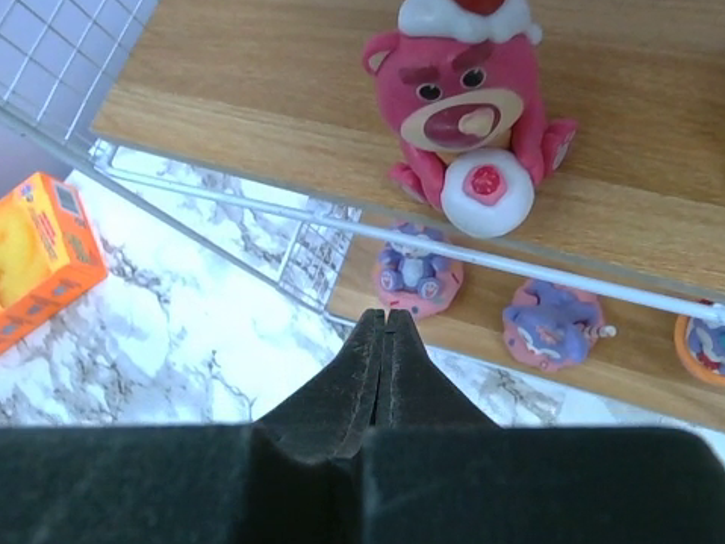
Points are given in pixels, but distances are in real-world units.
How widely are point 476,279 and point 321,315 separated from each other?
0.121m

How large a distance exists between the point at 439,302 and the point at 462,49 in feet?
0.923

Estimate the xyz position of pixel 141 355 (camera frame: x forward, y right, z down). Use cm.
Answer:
(49.3, -17.5, 6.6)

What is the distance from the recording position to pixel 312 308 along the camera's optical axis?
43.3 cm

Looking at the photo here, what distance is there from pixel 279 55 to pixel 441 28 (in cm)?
10.3

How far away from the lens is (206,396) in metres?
0.463

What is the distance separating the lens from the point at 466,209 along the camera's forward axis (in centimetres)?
14.0

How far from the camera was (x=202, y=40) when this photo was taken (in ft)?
0.722

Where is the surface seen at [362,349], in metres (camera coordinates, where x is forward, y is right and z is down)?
(0.115, 0.000, 0.015)

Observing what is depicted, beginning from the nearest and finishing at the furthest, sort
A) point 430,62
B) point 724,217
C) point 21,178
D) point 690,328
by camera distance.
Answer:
point 430,62 → point 724,217 → point 690,328 → point 21,178

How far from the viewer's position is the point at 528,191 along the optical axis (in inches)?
5.42

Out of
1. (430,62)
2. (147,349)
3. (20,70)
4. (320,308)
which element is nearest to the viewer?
(430,62)

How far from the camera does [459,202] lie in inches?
5.51

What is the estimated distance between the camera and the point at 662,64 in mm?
156

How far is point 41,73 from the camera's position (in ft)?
0.672

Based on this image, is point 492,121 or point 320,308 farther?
point 320,308

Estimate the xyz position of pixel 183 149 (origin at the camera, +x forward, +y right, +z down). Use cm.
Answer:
(20.7, -6.1, -4.2)

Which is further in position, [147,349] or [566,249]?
[147,349]

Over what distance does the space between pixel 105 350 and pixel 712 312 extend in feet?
1.552

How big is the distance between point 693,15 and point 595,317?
215 millimetres

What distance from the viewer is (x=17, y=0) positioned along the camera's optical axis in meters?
0.191

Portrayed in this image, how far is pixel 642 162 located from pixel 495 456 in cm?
14.0

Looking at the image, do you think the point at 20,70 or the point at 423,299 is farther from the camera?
the point at 423,299
